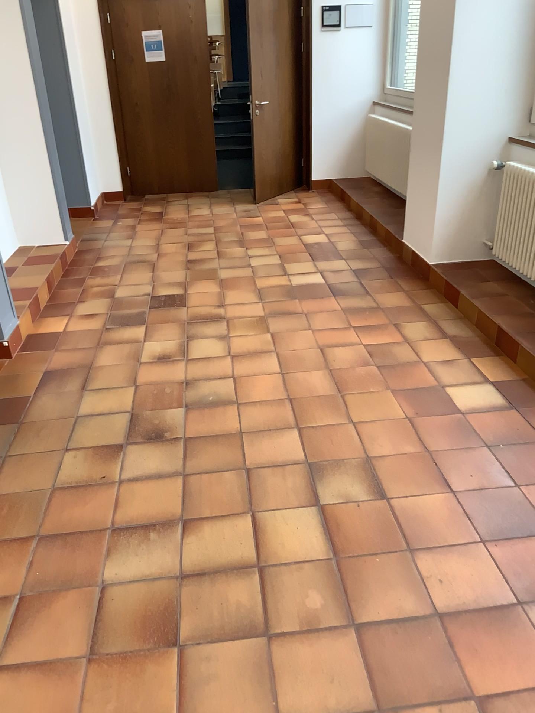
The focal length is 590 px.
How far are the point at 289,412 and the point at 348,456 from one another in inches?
16.3

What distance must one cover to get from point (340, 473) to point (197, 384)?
96 centimetres

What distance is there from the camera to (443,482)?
2.24m

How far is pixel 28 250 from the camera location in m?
4.82

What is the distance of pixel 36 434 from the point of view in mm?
2619

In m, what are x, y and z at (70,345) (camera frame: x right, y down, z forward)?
(-1.14, -0.02, 3.43)

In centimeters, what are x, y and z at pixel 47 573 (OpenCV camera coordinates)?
(-70, 72, 190)

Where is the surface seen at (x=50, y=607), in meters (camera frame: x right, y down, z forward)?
(-0.65, 0.78, 1.78)

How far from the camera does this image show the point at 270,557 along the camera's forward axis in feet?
6.36

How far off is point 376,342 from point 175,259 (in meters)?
2.07

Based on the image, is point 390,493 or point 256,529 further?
point 390,493

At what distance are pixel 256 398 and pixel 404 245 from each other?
237cm

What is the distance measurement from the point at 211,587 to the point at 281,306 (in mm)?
2263

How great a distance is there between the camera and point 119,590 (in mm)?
1834

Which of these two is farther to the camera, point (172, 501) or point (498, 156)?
point (498, 156)

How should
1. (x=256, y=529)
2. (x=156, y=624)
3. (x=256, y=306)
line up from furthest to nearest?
(x=256, y=306) → (x=256, y=529) → (x=156, y=624)

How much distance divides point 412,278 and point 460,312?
0.62 meters

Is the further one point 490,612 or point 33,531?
point 33,531

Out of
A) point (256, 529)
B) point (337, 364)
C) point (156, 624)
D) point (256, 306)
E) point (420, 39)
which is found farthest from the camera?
point (420, 39)

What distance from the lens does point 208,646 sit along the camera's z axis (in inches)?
64.9

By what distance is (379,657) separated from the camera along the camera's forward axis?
1.61m

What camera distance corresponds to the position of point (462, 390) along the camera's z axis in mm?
2840

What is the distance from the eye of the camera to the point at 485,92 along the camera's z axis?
12.1ft
